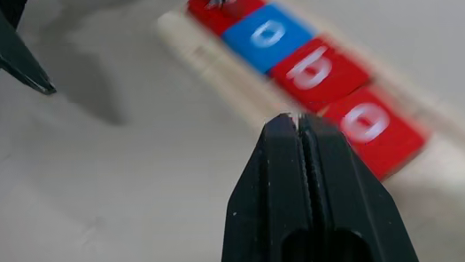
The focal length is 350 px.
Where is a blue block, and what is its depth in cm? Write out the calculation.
Position in the image: (268, 35)
Edges: (240, 55), (292, 17)
Span in the image = √((292 - 240)² + (55 - 17)²) = 64 px
Physical span ≈ 3.0 cm
Depth = focal length · physical span / span in the image = 350 · 3.0 / 64 = 16.4 cm
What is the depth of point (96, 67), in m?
0.167
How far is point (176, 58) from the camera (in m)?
0.165
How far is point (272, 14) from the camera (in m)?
0.163
